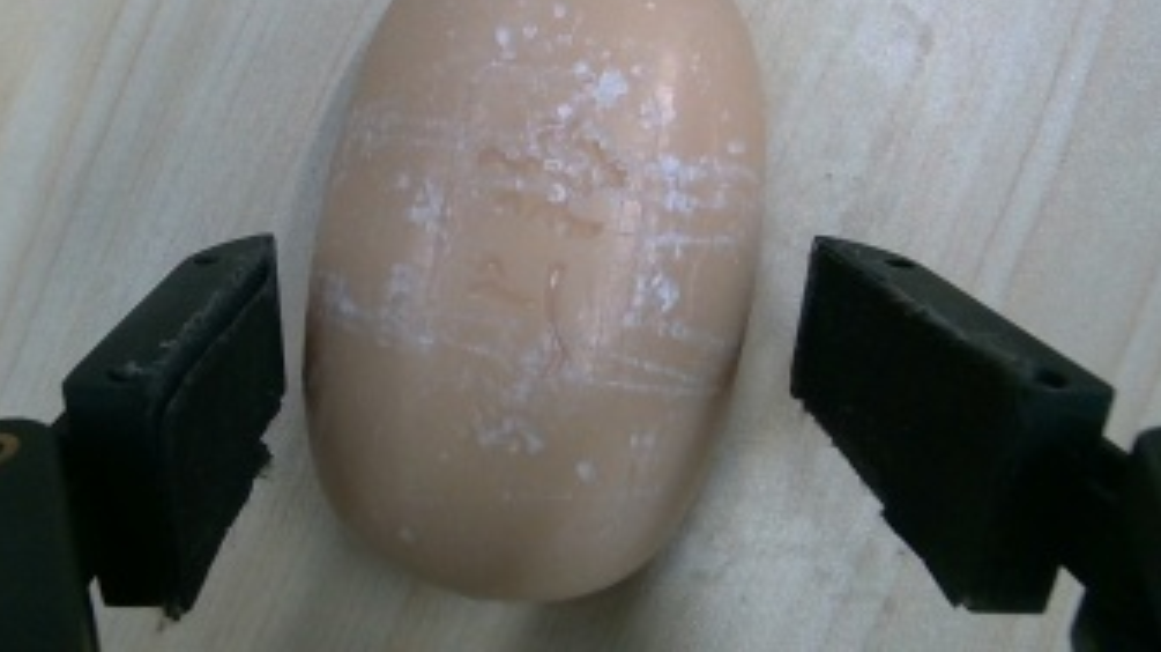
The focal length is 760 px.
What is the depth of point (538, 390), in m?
0.090
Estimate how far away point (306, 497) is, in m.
0.118
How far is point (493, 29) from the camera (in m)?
0.095
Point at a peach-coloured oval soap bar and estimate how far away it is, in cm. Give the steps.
Location: (538, 241)
Opposite edges: (324, 221), (747, 298)
Size in pixels = √((747 - 324)² + (298 - 221)²) = 430 px
True size ≈ 5.5 cm
Distance = focal length × true size / size in pixels = 760 × 5.5 / 430 = 9.7 cm
